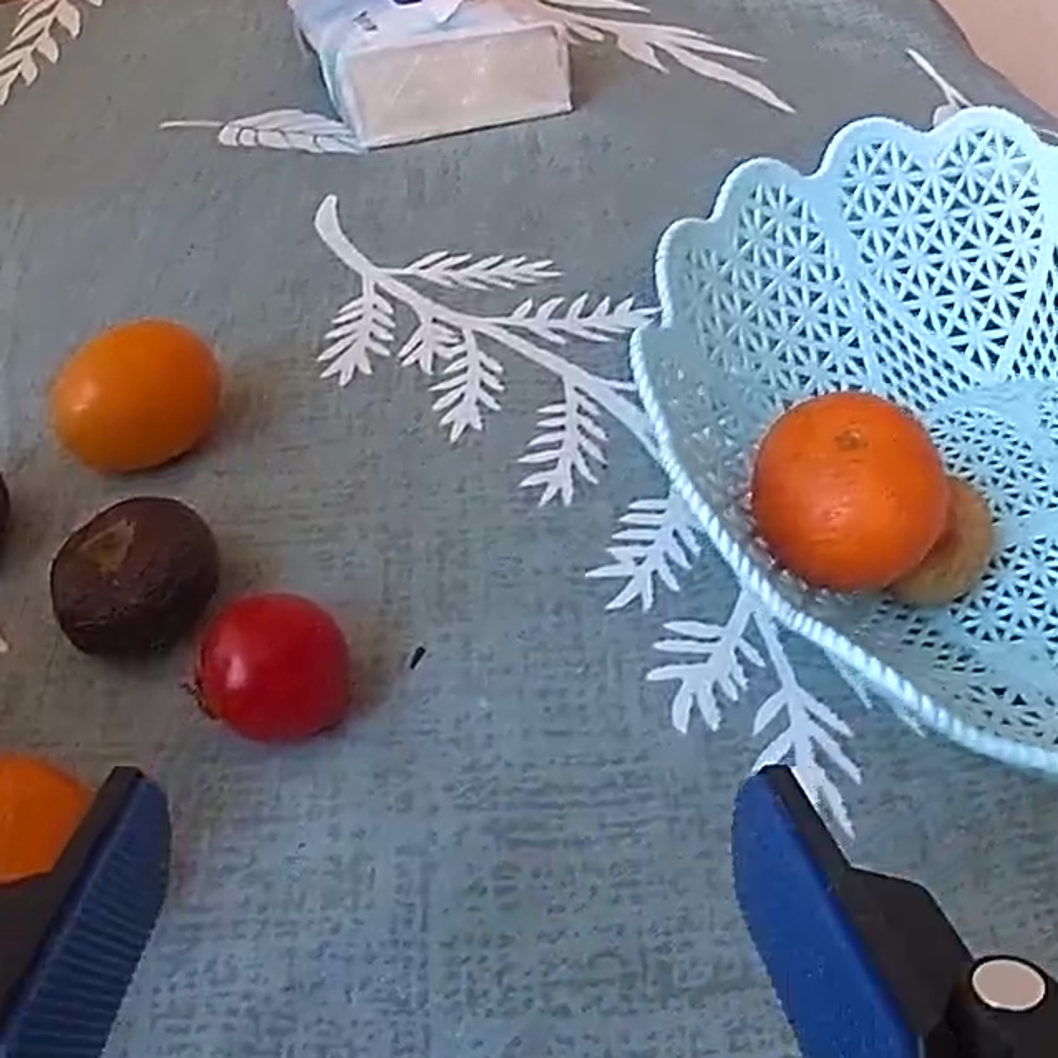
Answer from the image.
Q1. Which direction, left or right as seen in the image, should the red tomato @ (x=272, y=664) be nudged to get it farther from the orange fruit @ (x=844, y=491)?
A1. left

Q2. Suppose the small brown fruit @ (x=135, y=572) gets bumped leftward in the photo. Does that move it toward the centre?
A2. no

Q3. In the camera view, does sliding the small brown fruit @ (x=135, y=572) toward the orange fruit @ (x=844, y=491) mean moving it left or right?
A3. right

